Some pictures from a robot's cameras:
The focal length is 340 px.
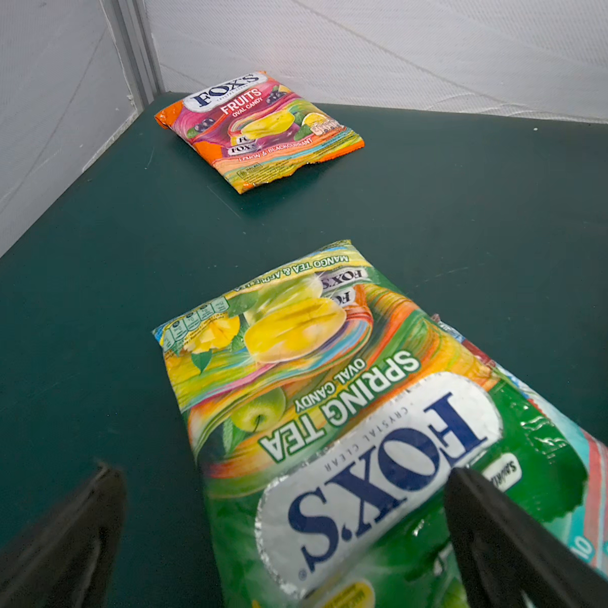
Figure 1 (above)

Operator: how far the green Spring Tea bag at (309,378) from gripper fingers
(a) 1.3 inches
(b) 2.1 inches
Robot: b
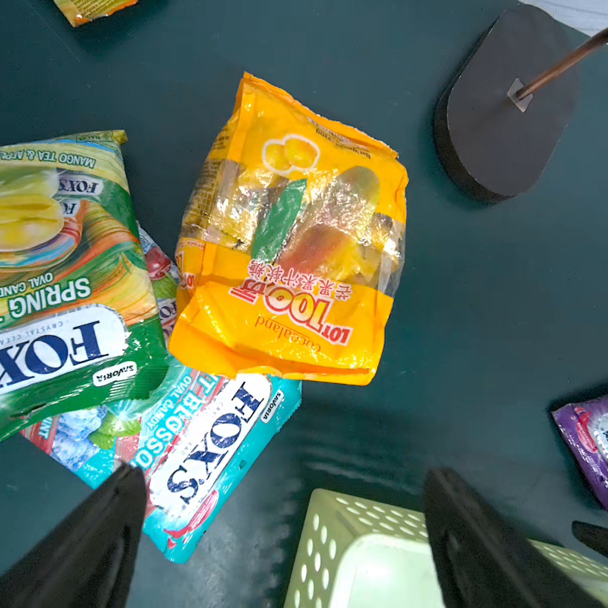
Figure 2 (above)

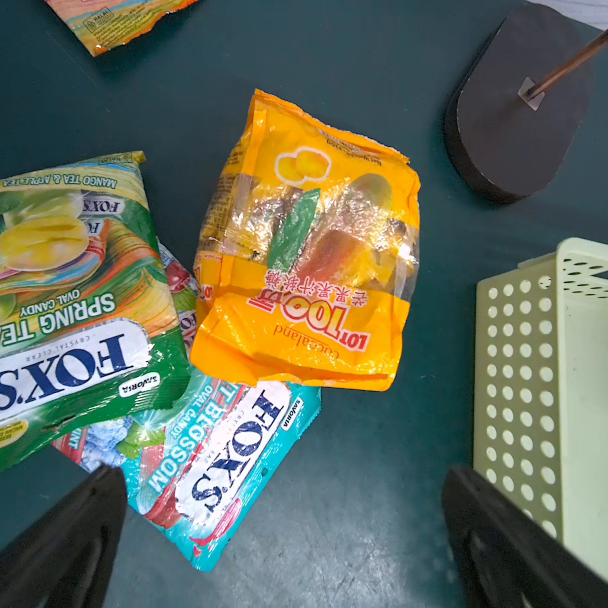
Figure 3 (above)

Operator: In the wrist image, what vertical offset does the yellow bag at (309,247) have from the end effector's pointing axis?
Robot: 0.5 inches up
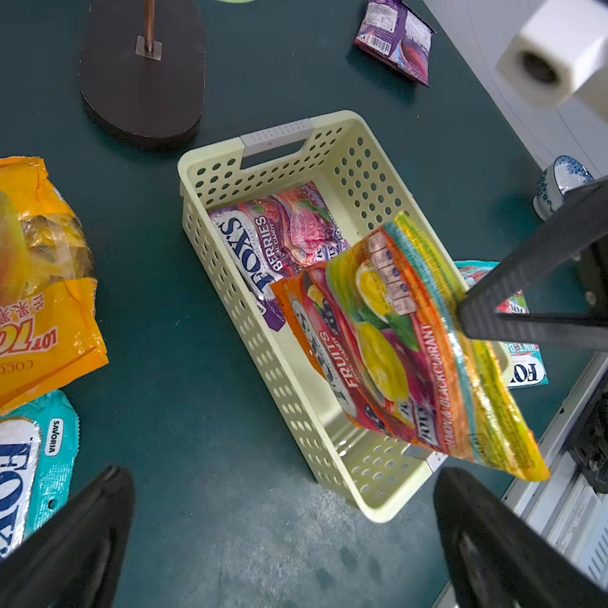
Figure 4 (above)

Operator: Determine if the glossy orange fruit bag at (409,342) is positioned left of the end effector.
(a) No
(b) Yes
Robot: a
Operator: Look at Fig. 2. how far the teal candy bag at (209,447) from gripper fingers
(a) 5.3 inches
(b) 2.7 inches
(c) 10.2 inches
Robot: a
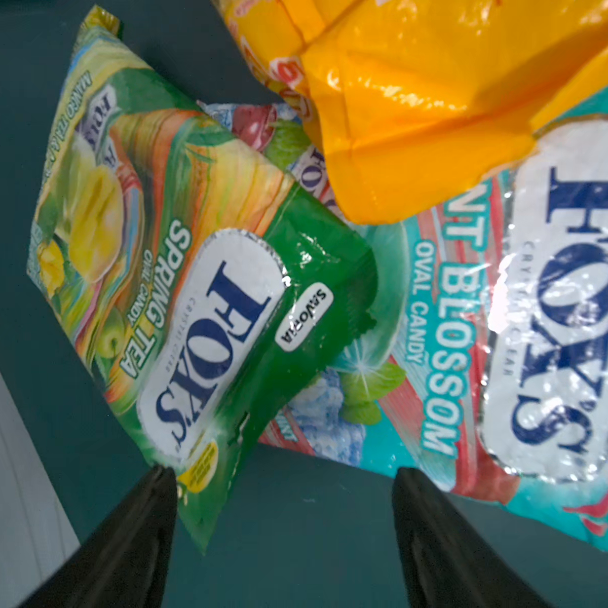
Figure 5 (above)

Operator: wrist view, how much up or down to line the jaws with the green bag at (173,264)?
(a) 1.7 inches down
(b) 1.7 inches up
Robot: b
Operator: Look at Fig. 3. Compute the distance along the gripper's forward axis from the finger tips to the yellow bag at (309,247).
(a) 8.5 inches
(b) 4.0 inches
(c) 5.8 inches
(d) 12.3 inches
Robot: c
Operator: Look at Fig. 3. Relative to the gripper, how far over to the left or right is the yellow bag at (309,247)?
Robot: 0.6 inches to the right
